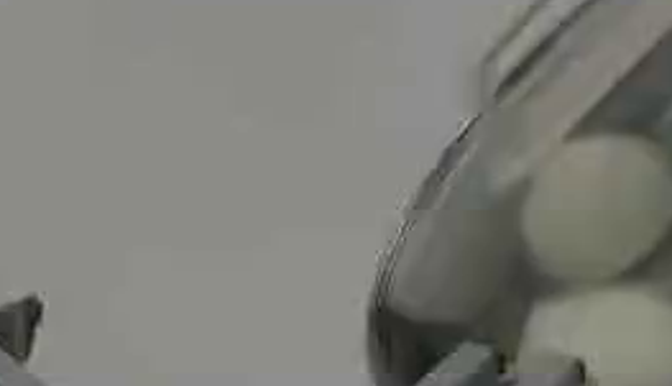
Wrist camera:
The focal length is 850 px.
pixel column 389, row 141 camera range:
65.9 centimeters
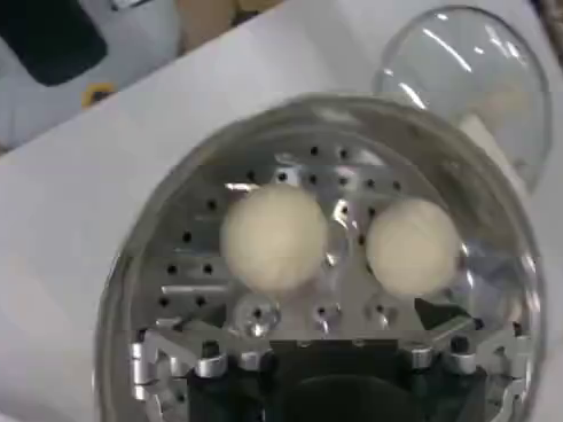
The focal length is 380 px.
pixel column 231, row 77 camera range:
42.7 centimeters
